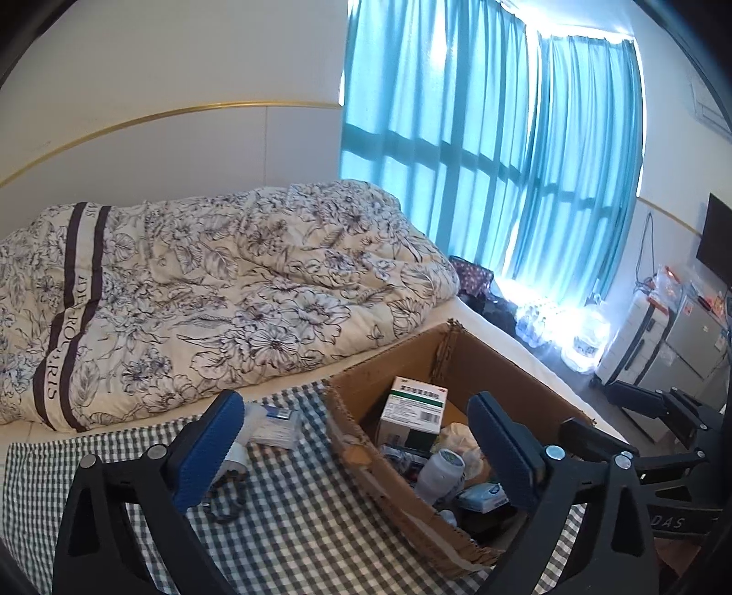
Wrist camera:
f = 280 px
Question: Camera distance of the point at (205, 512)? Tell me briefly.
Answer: 27.2 centimeters or so.

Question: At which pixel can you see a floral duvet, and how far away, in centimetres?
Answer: (220, 293), 58.4 centimeters

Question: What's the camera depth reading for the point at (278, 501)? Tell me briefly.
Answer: Depth: 30.9 centimeters.

